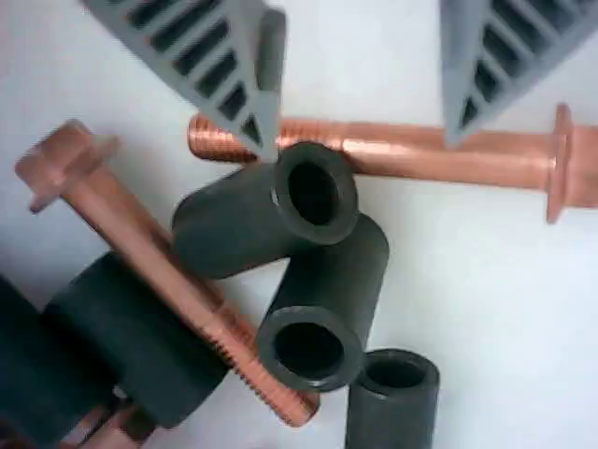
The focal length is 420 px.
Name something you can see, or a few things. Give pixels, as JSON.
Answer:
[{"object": "copper bolt", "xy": [467, 159]}, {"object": "white sheet", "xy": [467, 310]}]

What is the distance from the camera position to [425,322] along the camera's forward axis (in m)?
0.17

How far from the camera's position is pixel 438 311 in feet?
0.56
